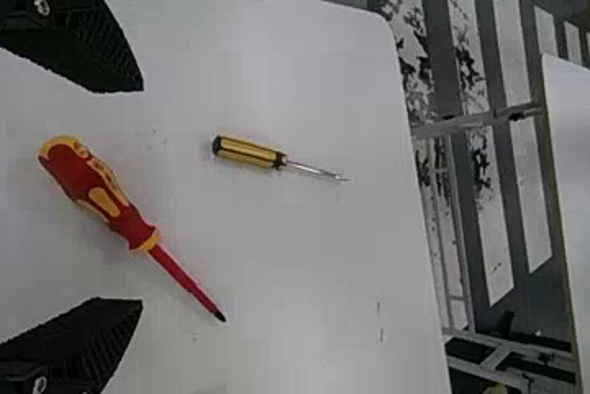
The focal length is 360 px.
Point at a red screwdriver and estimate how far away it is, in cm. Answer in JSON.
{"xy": [112, 202], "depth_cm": 24.9}
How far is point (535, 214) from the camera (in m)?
2.85
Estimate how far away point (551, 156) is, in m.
0.95
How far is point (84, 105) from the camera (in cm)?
26.7
